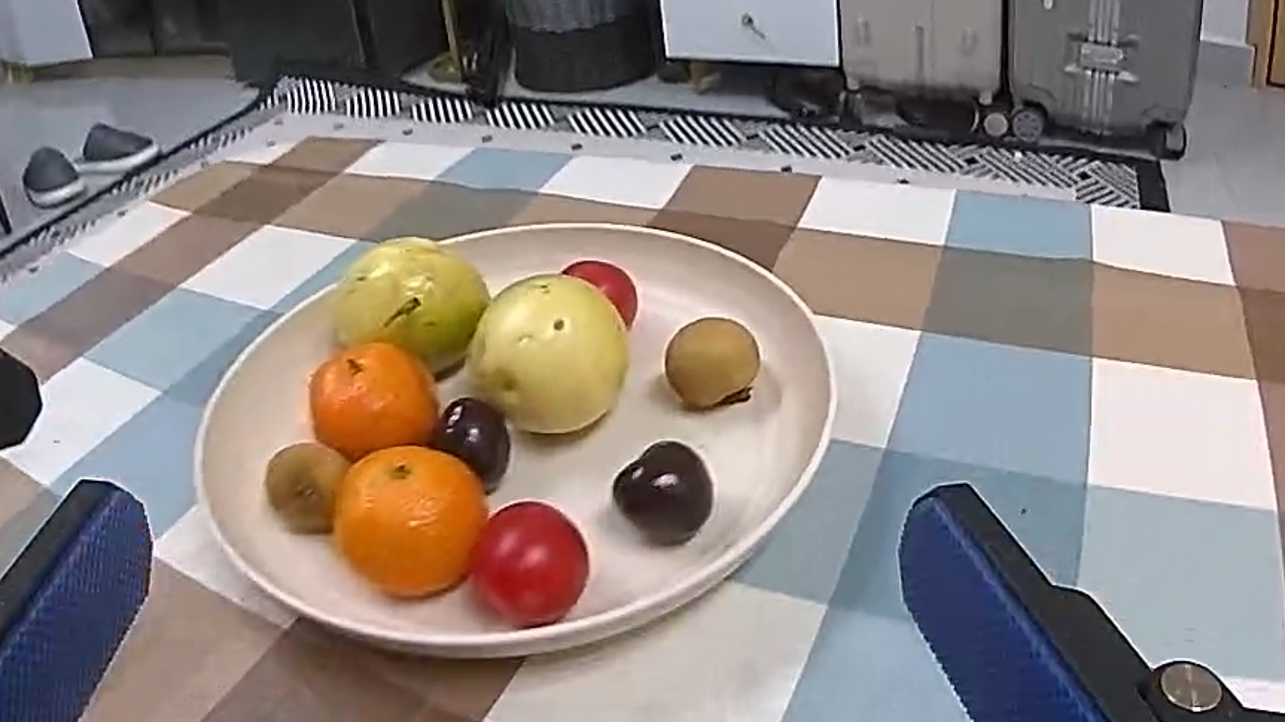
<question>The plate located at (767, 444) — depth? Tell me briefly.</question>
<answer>Roughly 31.0 cm from the viewpoint.</answer>
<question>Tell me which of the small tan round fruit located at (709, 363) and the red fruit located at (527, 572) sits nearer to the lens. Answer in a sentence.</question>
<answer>Pretty sure it's the red fruit.</answer>
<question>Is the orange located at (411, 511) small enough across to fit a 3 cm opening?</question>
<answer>no</answer>
